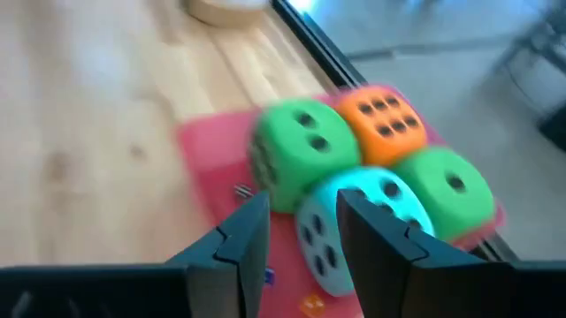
The straight-line distance between the gripper tips and the bright green foam cube at (303, 148) is 12.4 cm.
The fingertips would come level with the orange-red die at (382, 118) after a forward move of 17.3 cm.
Relative to the gripper, the orange-red die at (382, 118) is on the right.
